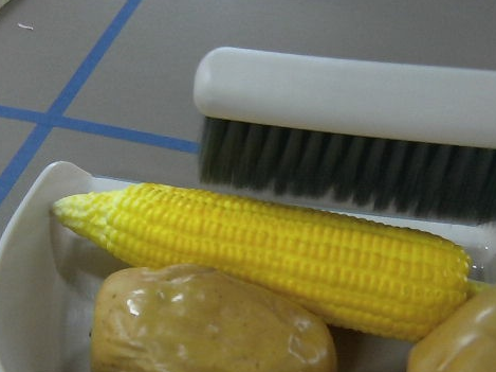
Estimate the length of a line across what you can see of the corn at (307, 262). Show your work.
True size ≈ 17.7 cm
Endpoints: (53, 207), (465, 297)
Size in the image = √((465 - 53)² + (297 - 207)²) = 422 px
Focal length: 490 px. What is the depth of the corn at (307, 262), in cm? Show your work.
Depth = focal length · true size / size in the image = 490 · 17.7 / 422 = 20.6 cm
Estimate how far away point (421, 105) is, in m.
0.156
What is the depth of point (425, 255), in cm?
19.1
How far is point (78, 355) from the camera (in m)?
0.210
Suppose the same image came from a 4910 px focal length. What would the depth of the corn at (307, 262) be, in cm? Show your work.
Depth = focal length · true size / size in the image = 4910 · 17.7 / 422 = 205.9 cm
